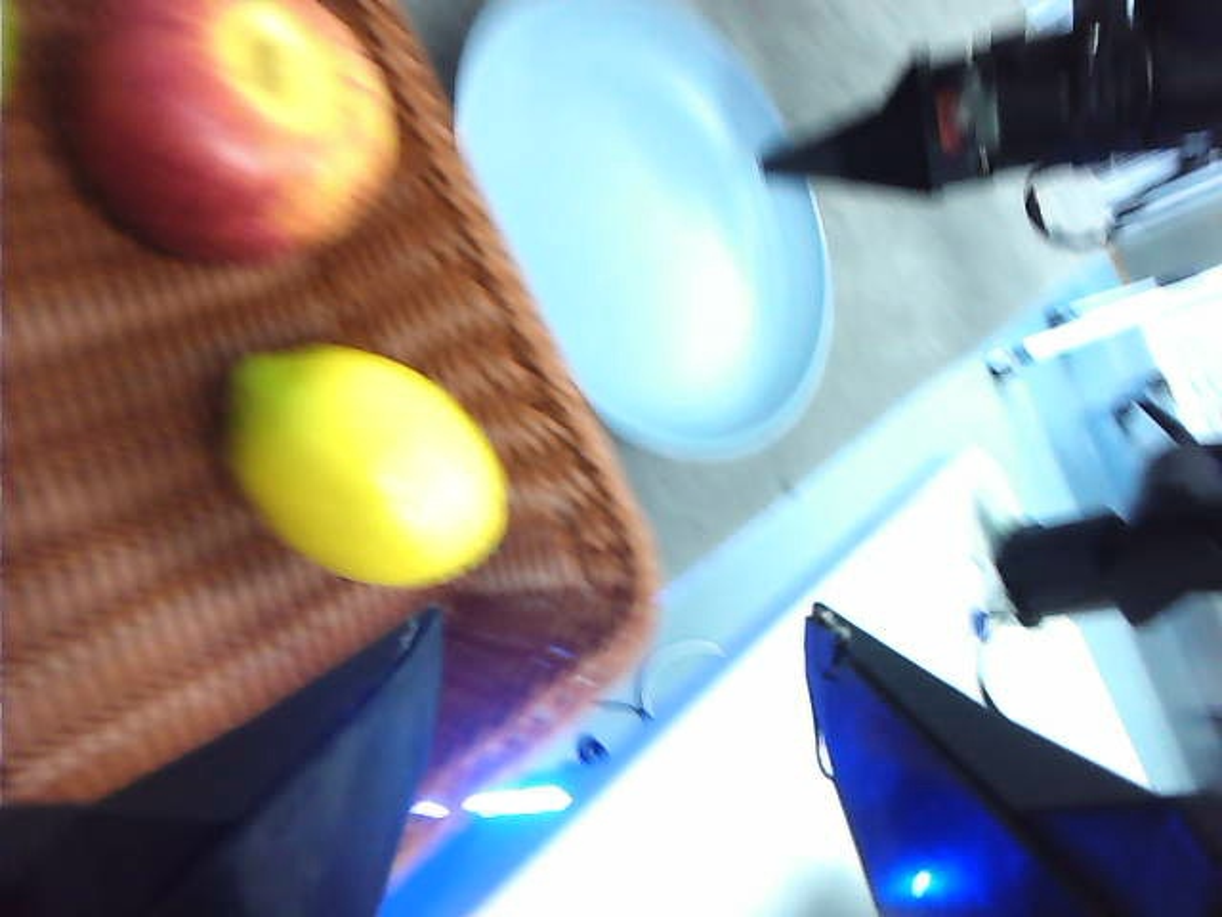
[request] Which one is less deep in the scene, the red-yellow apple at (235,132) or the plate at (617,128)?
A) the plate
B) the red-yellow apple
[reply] B) the red-yellow apple
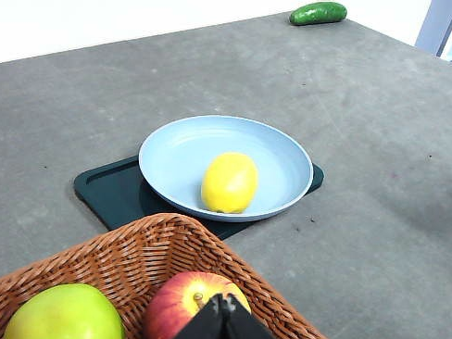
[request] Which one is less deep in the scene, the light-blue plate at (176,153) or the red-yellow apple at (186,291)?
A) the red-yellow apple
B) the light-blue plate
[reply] A) the red-yellow apple
